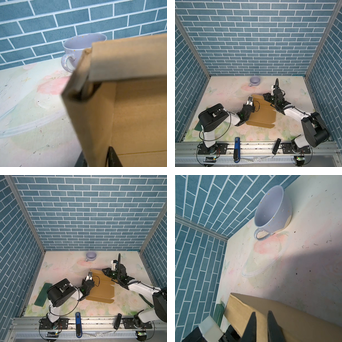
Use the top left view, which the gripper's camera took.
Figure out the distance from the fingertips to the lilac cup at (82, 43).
30.3 cm
